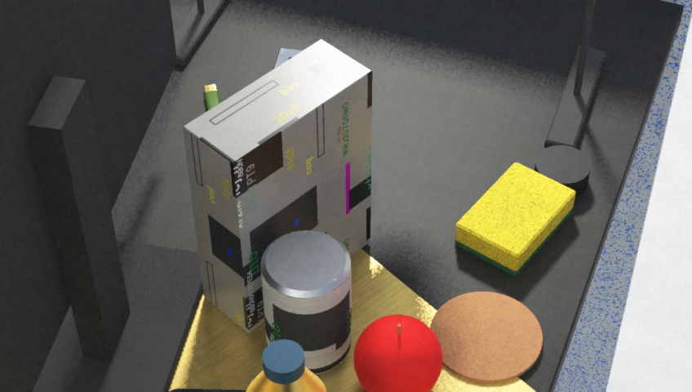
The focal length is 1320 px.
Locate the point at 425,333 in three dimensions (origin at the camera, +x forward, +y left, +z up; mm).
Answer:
(1084, -65, -113)

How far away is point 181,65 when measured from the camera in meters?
1.426

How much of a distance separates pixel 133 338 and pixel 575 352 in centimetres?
98.9

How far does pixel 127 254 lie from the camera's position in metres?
1.218

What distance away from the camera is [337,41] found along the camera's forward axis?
1.454m

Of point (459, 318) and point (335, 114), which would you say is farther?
point (459, 318)

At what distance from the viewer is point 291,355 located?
93.6 centimetres

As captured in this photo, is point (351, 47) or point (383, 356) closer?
point (383, 356)

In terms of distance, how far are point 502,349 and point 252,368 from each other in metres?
0.217

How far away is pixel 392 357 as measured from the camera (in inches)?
41.99

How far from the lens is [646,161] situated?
1672mm

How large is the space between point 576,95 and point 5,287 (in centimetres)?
66.5

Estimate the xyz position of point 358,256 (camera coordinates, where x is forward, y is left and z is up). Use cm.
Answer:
(122.9, -1.2, -5.6)

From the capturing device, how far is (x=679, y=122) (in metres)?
2.575

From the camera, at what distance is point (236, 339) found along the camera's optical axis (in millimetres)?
1161

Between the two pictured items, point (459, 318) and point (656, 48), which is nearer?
point (459, 318)

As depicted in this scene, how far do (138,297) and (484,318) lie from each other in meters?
0.309
